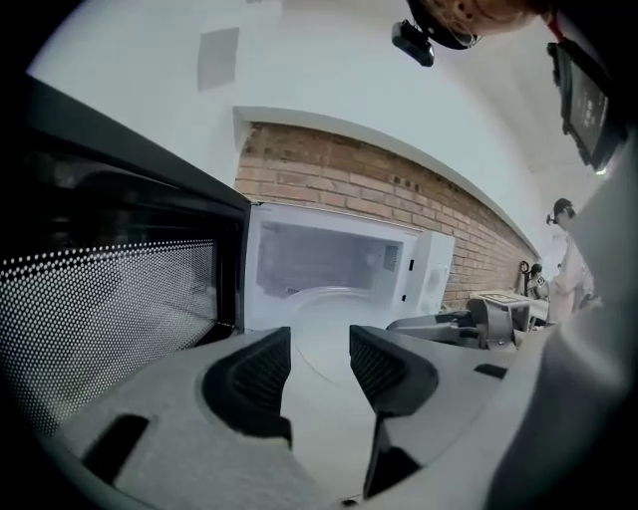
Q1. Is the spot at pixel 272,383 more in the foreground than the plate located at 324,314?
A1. yes

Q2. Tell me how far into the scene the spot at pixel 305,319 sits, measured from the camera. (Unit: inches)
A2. about 12.1in

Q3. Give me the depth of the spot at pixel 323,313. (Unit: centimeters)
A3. about 34.1cm

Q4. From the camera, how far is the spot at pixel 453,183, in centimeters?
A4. about 73.8cm

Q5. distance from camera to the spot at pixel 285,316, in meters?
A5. about 0.294m

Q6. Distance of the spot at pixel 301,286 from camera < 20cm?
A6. no

